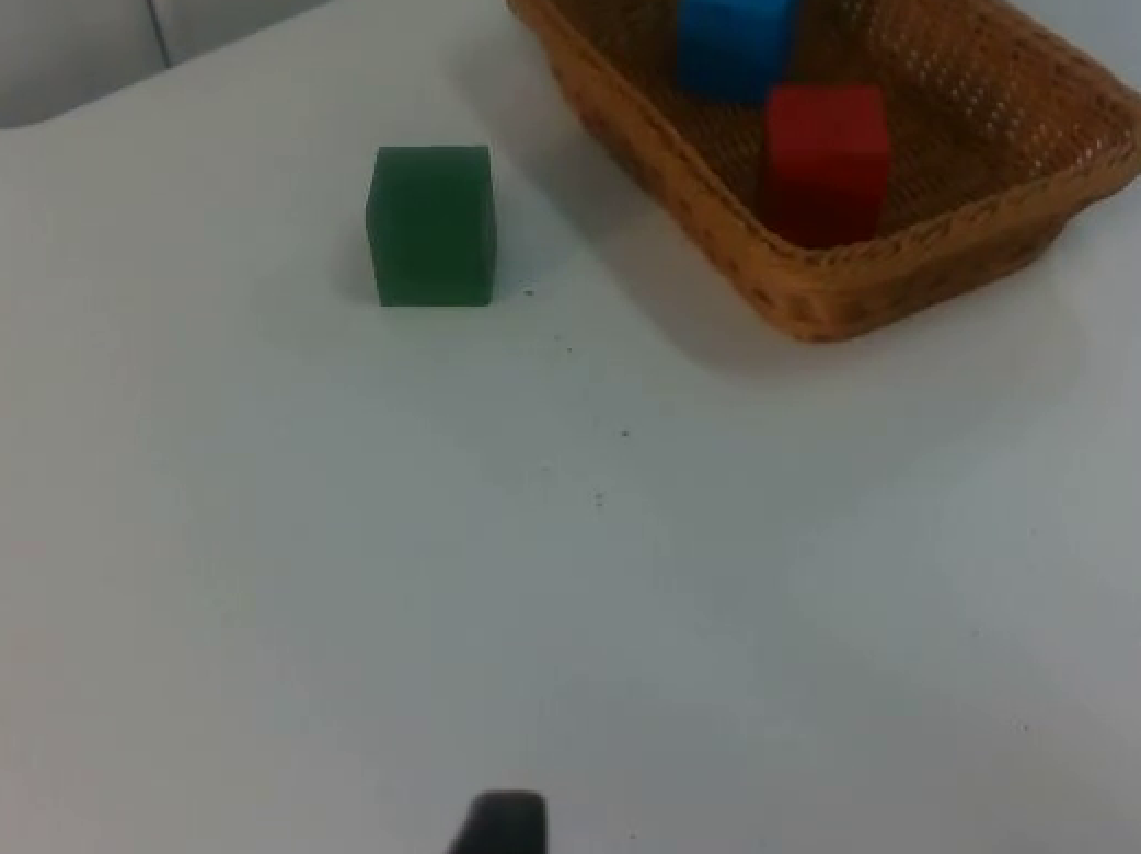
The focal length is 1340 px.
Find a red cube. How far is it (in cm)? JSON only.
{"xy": [828, 158], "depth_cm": 55.7}
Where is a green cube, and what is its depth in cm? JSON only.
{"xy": [434, 224], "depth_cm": 56.0}
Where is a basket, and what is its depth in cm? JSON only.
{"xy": [923, 246], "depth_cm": 51.5}
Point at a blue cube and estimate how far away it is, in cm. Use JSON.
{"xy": [736, 25], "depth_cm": 63.4}
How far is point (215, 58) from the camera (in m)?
0.730
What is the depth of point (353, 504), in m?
0.522
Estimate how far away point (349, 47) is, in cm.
73.2
